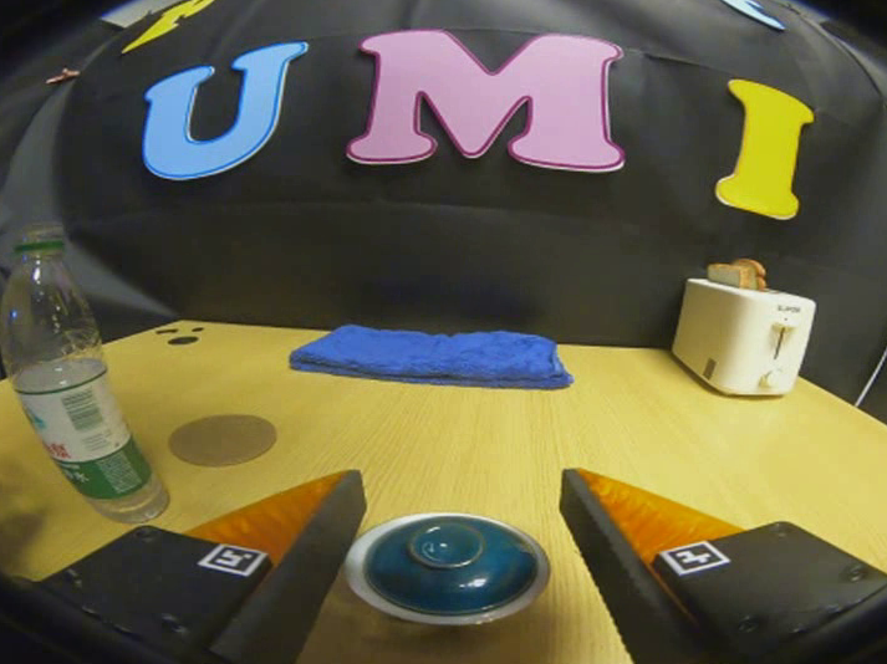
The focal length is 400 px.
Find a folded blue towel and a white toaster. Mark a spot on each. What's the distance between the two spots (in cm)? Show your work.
Folded blue towel: at (433, 356), depth ≈ 53.7 cm
White toaster: at (744, 335), depth ≈ 41.2 cm
Offset in the image plane ≈ 39.7 cm
Depth offset = 53.7 − 41.2 = 12.5 cm
Distance = √(offset in the image plane² + depth offset²) = √(39.7² + 12.5²) = 41.6 cm
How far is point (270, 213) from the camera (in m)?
0.589
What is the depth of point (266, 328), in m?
0.687
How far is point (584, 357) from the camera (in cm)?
60.3
